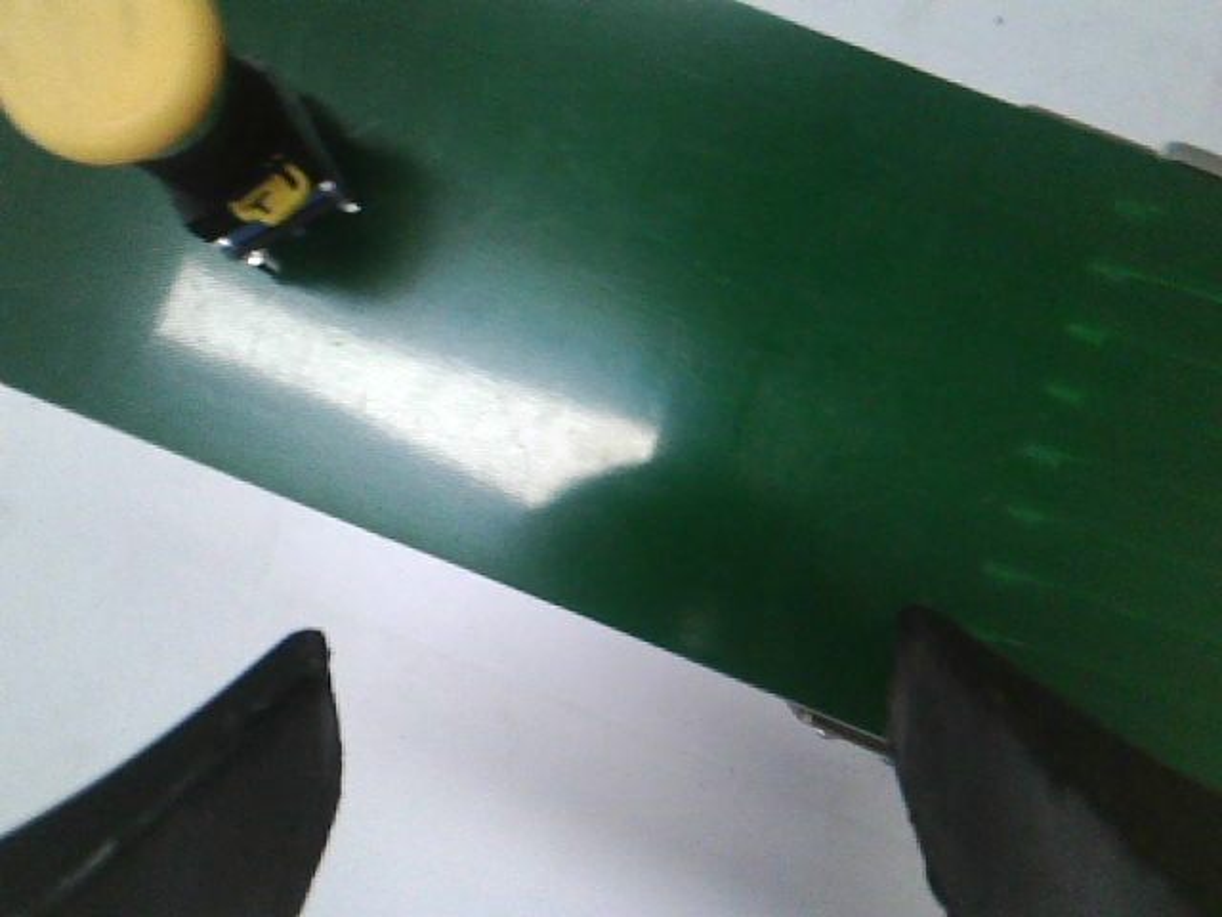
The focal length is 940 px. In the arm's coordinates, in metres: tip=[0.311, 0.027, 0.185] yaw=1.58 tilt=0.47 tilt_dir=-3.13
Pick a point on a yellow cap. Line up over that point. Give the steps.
Yellow cap: pixel (107, 81)
Where the gripper would land: (627, 623)
Error right in the image ≈ -0.074 m
Error up in the image ≈ 0.088 m
Image right, in the arm's axes = (cos(yaw), sin(yaw)) = (cos(1.58), sin(1.58)) = (-0.009, 1.000)
Image up, in the arm's axes = (-sin(yaw), cos(yaw)) = (-1.000, -0.009)
Move = error right × image right + error up × image up = -0.074 × (-0.009, 1.000) + 0.088 × (-1.000, -0.009) = (-0.087, -0.075) m
New position = tip + move = (0.311, 0.027) + (-0.087, -0.075) = (0.224, -0.048) m
Length of the move = √((-0.087)² + (-0.075)²) = 0.115 m
Lined up to begin with (within 0.02 m)? 0.115 ≥ 0.02, so no
